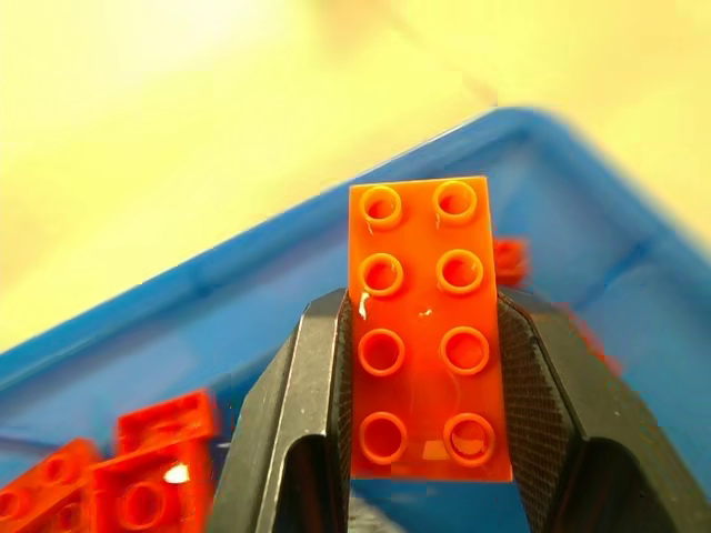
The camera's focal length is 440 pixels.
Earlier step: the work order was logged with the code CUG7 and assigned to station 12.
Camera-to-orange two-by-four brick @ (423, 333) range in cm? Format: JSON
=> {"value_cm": 8.6}
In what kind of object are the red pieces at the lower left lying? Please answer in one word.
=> Bin
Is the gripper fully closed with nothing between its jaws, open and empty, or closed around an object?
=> Closed around an object
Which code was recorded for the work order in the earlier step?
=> CUG7
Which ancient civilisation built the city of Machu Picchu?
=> The Inca civilisation
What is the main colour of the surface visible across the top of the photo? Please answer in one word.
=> Yellow
